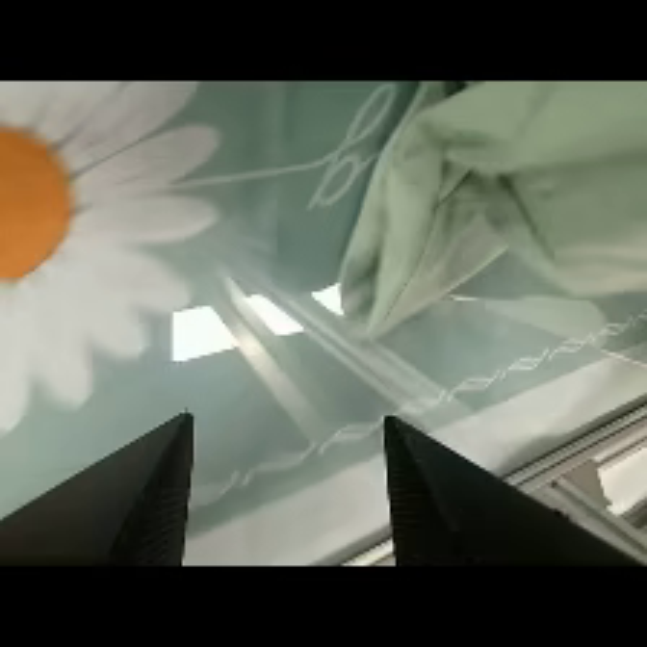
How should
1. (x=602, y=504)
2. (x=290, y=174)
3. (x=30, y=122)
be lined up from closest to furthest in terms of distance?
1. (x=30, y=122)
2. (x=290, y=174)
3. (x=602, y=504)

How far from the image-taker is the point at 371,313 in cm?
26.1

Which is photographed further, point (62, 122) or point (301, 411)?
point (301, 411)

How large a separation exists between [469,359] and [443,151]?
0.102m

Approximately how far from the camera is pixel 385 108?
22.3 centimetres

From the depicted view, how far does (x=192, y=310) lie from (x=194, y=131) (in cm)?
5.4

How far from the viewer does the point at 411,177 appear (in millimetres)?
240

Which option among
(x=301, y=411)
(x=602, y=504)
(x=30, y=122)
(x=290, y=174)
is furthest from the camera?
(x=602, y=504)

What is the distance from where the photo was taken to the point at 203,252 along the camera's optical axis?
0.689ft

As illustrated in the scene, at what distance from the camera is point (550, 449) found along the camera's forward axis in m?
0.393

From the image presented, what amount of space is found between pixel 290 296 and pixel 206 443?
0.195ft

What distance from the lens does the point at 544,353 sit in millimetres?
344

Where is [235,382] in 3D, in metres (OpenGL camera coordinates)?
(-0.023, -0.016, -0.238)

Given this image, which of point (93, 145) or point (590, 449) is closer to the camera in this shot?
point (93, 145)

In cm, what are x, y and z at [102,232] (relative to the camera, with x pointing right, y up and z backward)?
(-5.4, 2.8, -18.9)

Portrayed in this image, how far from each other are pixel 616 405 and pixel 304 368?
0.829 feet

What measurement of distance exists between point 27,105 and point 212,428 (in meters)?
0.121

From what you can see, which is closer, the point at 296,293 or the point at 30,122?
the point at 30,122

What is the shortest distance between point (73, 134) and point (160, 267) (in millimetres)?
45

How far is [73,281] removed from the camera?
0.190 m

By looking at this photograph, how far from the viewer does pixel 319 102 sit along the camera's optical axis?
0.682 ft

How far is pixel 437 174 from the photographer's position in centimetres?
24.6

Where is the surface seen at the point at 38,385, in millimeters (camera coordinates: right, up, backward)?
(-74, -14, -196)
